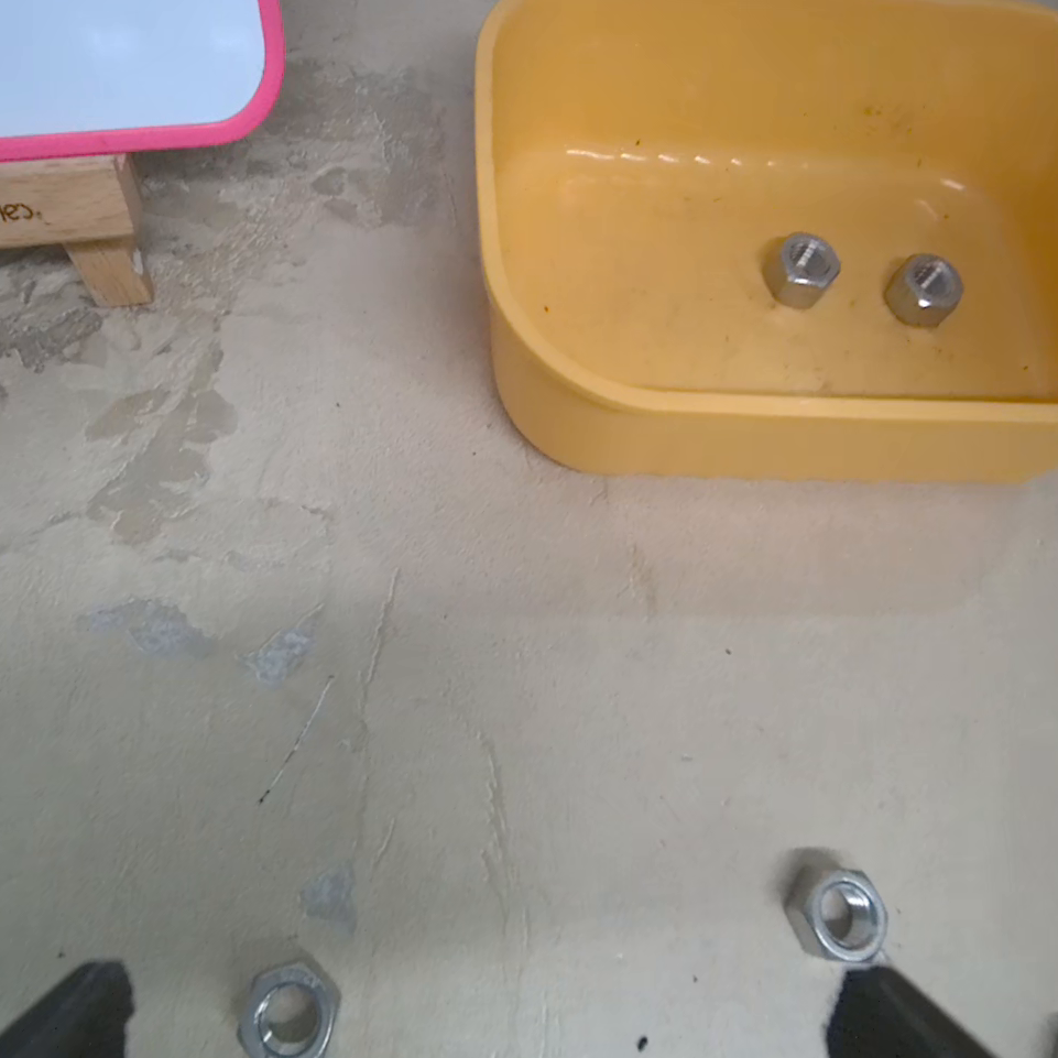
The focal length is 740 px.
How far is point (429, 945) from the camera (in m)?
0.209
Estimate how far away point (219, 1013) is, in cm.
19.8
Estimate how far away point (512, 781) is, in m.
0.225
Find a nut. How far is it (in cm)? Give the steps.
Position in the image: (287, 1016)
Endpoints: (243, 1006), (332, 1033)
Size in pixels = sqrt((332 - 243)^2 + (1033 - 1006)^2) = 93 px
True size ≈ 2.5 cm
Distance = focal length * true size / size in pixels = 740 * 2.5 / 93 = 19.9 cm
